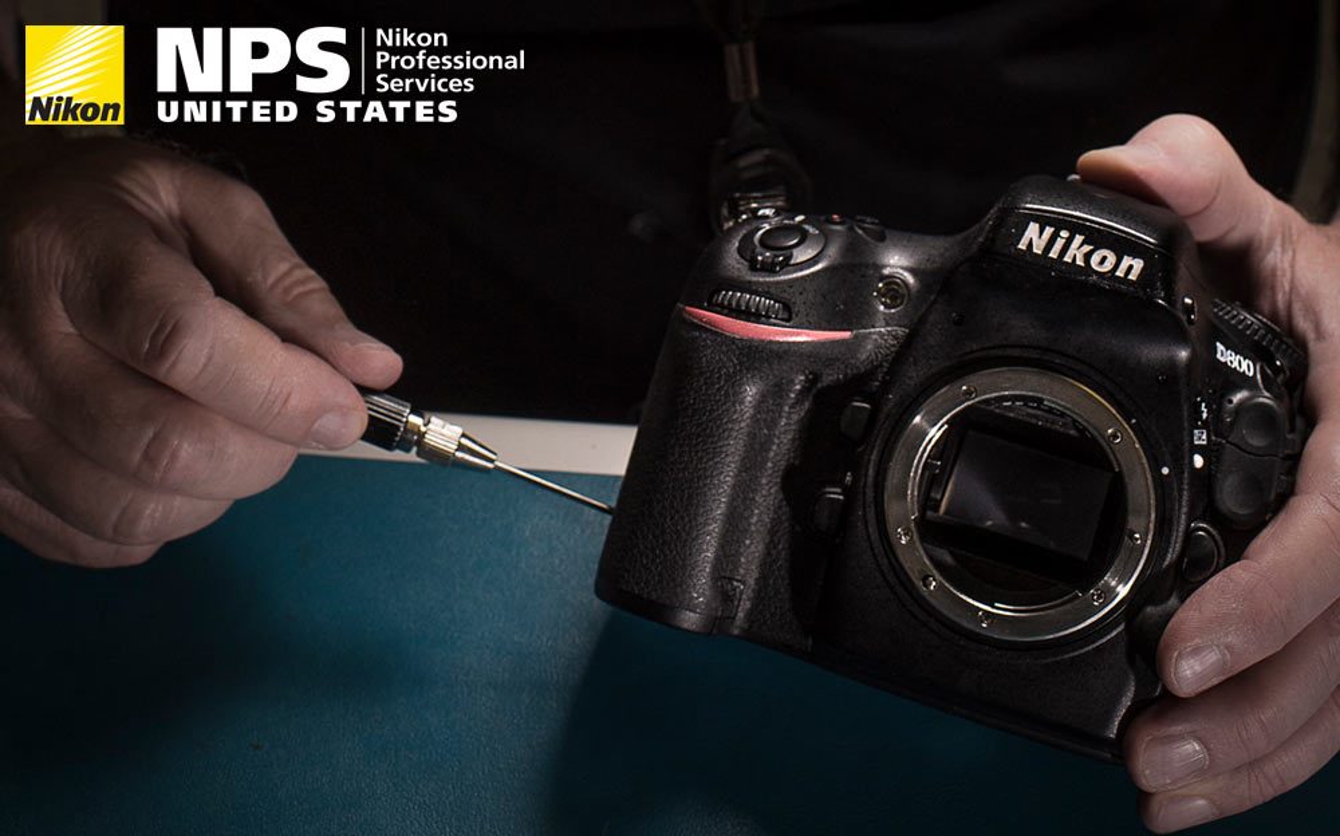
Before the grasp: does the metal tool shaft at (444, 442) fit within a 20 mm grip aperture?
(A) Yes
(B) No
(A)
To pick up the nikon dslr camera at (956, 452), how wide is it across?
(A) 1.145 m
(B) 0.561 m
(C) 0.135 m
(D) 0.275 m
(C)
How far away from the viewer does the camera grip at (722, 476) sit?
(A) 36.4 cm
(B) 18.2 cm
(A)
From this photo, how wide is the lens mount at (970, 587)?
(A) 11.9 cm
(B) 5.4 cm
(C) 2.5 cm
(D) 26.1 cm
(B)
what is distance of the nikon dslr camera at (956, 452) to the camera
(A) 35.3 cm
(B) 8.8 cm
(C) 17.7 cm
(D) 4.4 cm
(A)
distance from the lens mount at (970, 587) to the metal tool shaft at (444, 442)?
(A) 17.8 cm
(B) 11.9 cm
(B)
